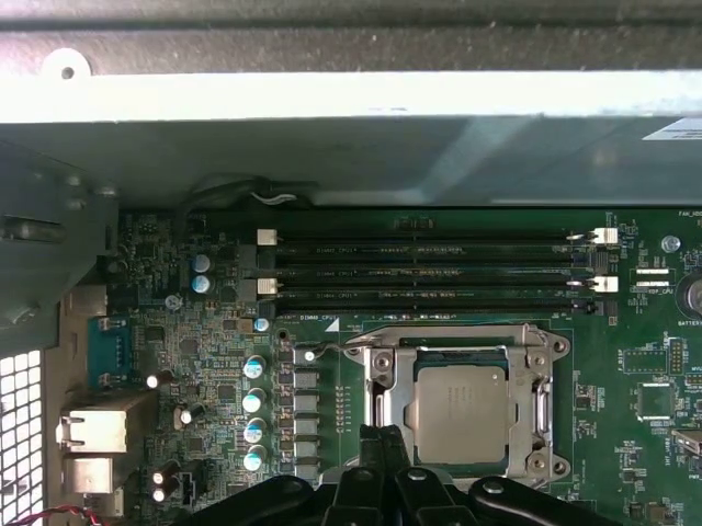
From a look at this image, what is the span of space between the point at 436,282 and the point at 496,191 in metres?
0.050

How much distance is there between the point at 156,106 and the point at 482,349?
0.570ft

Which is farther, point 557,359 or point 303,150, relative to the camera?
point 557,359

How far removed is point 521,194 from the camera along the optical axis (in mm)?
173

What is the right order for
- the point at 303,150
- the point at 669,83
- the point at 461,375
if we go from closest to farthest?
the point at 669,83 < the point at 303,150 < the point at 461,375

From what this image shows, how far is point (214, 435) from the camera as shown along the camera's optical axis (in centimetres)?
19.7

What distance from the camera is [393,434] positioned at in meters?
0.139

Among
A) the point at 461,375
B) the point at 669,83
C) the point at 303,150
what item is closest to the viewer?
the point at 669,83

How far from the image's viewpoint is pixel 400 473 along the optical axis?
0.108m

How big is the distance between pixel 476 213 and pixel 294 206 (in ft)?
0.273

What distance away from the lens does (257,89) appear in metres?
0.049

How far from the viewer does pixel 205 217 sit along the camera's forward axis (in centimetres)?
19.8

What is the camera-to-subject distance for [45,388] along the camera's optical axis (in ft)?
0.531

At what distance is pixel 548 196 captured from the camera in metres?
0.180

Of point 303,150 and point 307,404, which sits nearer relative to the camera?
point 303,150

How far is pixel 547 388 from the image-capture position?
191 mm

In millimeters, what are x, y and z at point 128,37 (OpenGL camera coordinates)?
(-25, 26, -48)

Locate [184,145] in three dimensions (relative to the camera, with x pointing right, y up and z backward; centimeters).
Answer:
(-4.3, 3.1, -11.0)

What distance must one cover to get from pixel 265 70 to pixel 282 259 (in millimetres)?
148

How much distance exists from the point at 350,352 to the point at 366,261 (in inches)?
1.65

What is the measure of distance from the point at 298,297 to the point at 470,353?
80 millimetres

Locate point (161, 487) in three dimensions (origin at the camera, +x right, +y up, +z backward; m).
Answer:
(-0.082, -0.094, -0.185)

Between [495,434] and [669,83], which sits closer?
[669,83]
